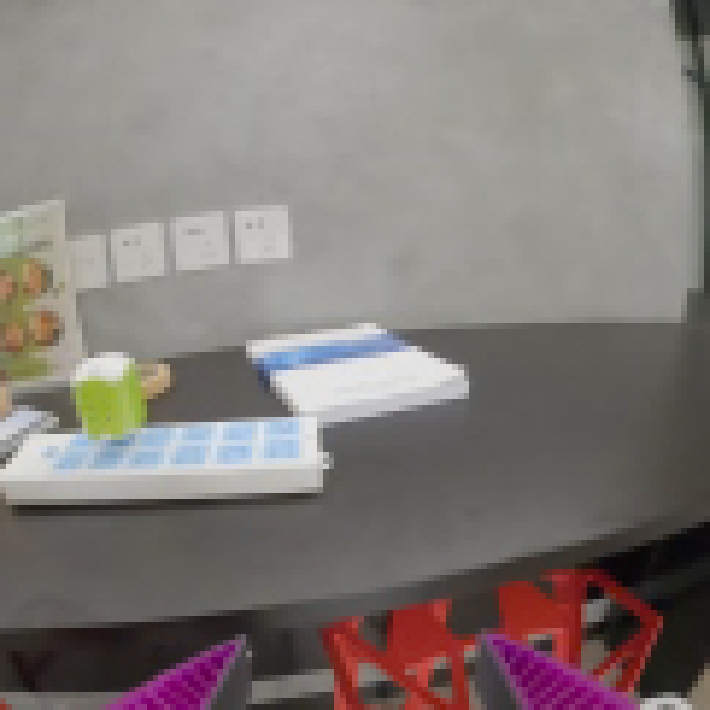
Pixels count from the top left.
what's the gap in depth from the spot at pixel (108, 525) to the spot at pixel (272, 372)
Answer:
My estimate is 286 mm.
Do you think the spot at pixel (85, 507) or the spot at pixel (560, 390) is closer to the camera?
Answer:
Looks like the spot at pixel (85, 507).
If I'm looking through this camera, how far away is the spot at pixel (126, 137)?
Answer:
Approximately 725 mm.
